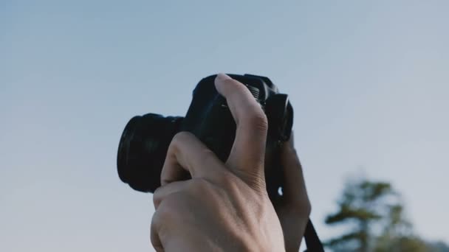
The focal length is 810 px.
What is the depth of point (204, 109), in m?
0.595
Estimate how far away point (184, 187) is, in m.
0.496
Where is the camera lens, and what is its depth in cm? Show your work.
Location: (145, 149)
Edges: (131, 186), (159, 115)
Apparent size = √((159 - 131)² + (186 - 115)²) = 76 px
True size ≈ 6.3 cm
Distance from the camera = focal length × true size / apparent size = 810 × 6.3 / 76 = 67.1 cm
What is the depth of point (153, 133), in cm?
66.4
